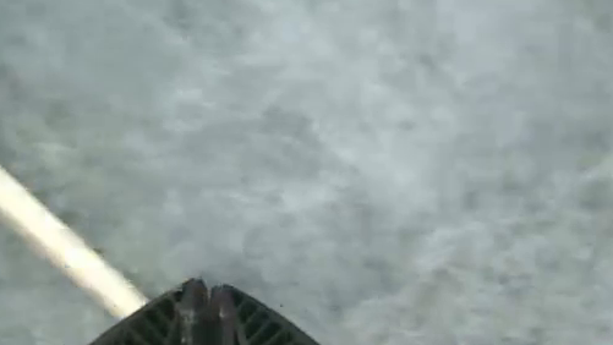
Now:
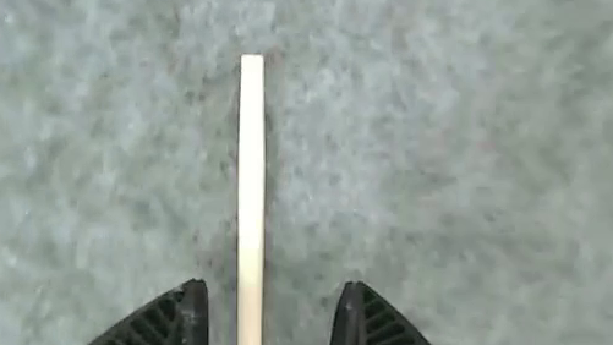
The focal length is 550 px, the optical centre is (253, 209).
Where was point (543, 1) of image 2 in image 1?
out of view
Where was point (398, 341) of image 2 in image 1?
on the gripper
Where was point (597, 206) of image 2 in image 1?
out of view
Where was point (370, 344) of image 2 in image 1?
on the gripper
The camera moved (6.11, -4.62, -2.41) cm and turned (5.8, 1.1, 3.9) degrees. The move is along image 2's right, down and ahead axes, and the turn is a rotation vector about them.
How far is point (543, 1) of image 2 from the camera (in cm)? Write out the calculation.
In image 1: out of view, so can't triangulate
Estimated depth ~ 11.4 cm
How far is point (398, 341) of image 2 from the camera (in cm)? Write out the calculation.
In image 1: it moves with the camera, so can't triangulate
Estimated depth ~ 10.4 cm
